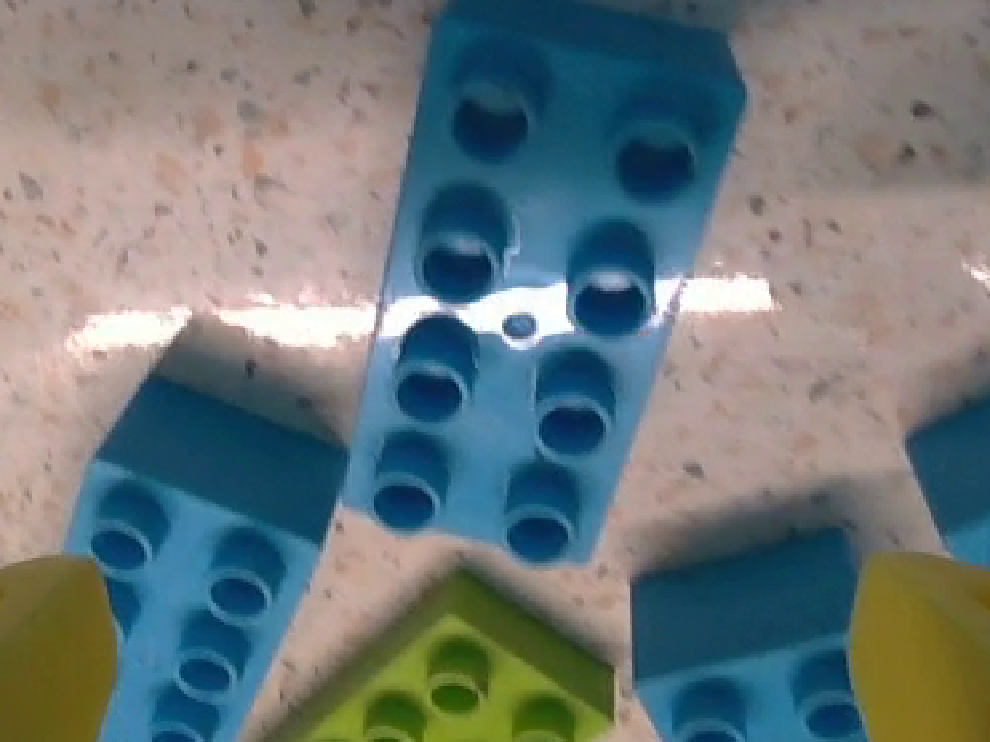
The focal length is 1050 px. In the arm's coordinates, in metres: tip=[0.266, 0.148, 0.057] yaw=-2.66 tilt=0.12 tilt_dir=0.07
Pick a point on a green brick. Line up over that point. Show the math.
Green brick: at (420, 729)
Spot straight below the gripper: (506, 411)
Error right in the picture ≈ -0.013 m
Error up in the picture ≈ -0.064 m
Picture right, in the arm's axes = (cos(yaw), sin(yaw)) = (cos(-2.66), sin(-2.66)) = (-0.886, -0.463)
Picture up, in the arm's axes = (-sin(yaw), cos(yaw)) = (0.463, -0.886)
Move = error right × picture right + error up × picture up = -0.013 × (-0.886, -0.463) + (-0.064) × (0.463, -0.886) = (-0.018, 0.063) m
Goal = tip + move = (0.266, 0.148) + (-0.018, 0.063) = (0.248, 0.211) m
Distance to move = √((-0.018)² + 0.063²) = 0.066 m
Lined up before moving (within 0.02 m)? 0.066 ≥ 0.02, so no
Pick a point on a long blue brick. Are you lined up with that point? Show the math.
Long blue brick: at (540, 262)
Spot straight below the gripper: (506, 411)
Error right in the picture ≈ 0.004 m
Error up in the picture ≈ 0.019 m
Picture right, in the arm's axes = (cos(yaw), sin(yaw)) = (cos(-2.66), sin(-2.66)) = (-0.886, -0.463)
Picture up, in the arm's axes = (-sin(yaw), cos(yaw)) = (0.463, -0.886)
Move = error right × picture right + error up × picture up = 0.004 × (-0.886, -0.463) + 0.019 × (0.463, -0.886) = (0.005, -0.019) m
Goal = tip + move = (0.266, 0.148) + (0.005, -0.019) = (0.271, 0.129) m
Distance to move = √(0.005² + (-0.019)²) = 0.01965 m
Lined up (within 0.02 m)? 0.01965 < 0.02, so yes
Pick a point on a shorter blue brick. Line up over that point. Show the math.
Shorter blue brick: at (193, 596)
Spot straight below the gripper: (506, 411)
Error right in the picture ≈ -0.042 m
Error up in the picture ≈ -0.032 m
Picture right, in the arm's axes = (cos(yaw), sin(yaw)) = (cos(-2.66), sin(-2.66)) = (-0.886, -0.463)
Picture up, in the arm's axes = (-sin(yaw), cos(yaw)) = (0.463, -0.886)
Move = error right × picture right + error up × picture up = -0.042 × (-0.886, -0.463) + (-0.032) × (0.463, -0.886) = (0.022, 0.048) m
Goal = tip + move = (0.266, 0.148) + (0.022, 0.048) = (0.288, 0.196) m
Distance to move = √(0.022² + 0.048²) = 0.053 m
Lined up before moving (within 0.02 m)? 0.053 ≥ 0.02, so no
